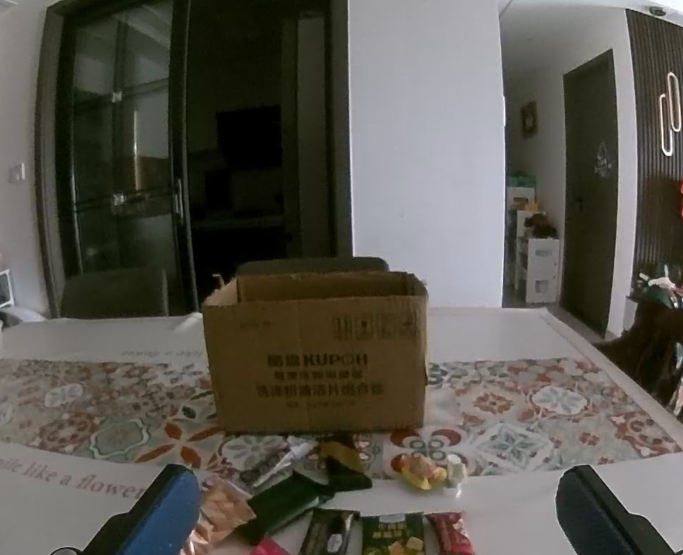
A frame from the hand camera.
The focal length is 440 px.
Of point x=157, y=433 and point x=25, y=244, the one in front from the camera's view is point x=157, y=433.
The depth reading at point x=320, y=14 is 5.5 ft.
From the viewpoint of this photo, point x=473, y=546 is 0.9 ft away.
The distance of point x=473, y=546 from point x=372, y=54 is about 5.4 ft.
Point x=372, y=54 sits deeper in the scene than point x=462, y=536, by 4.1 ft.
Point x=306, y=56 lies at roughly 5.6 ft from the camera.
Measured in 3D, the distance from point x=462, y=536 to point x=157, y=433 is 1.2 ft.
